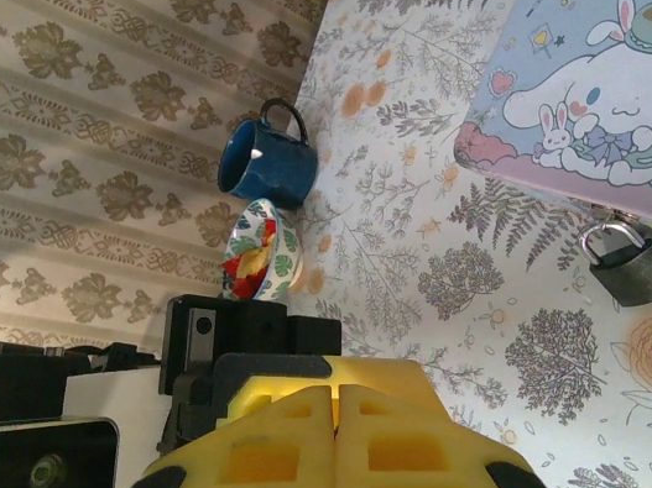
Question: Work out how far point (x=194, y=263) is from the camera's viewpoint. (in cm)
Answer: 70.3 cm

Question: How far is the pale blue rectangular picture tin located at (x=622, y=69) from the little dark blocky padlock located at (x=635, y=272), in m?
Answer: 0.094 m

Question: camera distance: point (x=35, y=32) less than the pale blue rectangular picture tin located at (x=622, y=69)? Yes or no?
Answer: No

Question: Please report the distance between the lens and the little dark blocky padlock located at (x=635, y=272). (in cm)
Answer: 22.7 cm

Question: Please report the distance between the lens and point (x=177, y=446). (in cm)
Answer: 15.8 cm

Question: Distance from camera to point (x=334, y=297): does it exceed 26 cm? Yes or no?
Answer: Yes

